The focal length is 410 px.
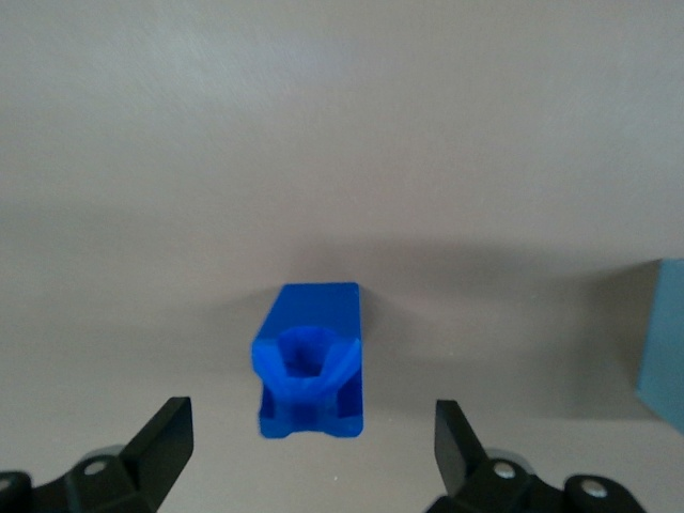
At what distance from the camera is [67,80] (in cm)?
21.5

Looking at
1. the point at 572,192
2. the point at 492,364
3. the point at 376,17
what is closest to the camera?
the point at 376,17

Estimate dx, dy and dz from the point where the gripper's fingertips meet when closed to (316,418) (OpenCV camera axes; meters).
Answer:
(-0.002, 0.011, 0.008)

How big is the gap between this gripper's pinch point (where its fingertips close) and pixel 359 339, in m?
0.028

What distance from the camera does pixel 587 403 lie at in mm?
261

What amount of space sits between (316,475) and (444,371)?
0.363 ft

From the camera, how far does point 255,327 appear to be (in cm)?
24.7

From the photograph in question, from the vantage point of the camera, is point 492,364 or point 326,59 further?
point 492,364

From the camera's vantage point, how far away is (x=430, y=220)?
0.766ft

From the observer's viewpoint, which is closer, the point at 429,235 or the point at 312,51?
the point at 312,51

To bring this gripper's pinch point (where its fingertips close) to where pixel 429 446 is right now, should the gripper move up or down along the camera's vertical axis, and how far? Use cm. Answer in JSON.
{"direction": "down", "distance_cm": 7.0}

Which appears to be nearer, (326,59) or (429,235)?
(326,59)

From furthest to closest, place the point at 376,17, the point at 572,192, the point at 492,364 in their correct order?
the point at 492,364
the point at 572,192
the point at 376,17

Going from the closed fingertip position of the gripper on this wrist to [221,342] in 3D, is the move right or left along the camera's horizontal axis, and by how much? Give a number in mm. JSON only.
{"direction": "left", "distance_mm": 66}

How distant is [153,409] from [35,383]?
74mm

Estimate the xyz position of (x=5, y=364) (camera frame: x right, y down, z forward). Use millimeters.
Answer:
(-210, 67, 252)

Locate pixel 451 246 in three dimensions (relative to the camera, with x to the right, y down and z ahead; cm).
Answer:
(6.0, -0.6, 23.7)

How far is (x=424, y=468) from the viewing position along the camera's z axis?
10.71 inches

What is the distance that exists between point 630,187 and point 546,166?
0.050 m

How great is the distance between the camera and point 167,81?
21.5 cm

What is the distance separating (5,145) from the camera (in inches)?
8.74

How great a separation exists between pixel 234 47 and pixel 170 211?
0.094 metres

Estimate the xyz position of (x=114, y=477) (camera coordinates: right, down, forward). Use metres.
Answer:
(-0.055, 0.052, 0.096)

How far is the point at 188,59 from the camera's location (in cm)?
21.3

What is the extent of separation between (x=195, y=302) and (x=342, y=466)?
14.4 cm

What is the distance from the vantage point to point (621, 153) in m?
0.224

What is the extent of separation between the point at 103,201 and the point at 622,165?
0.290 metres
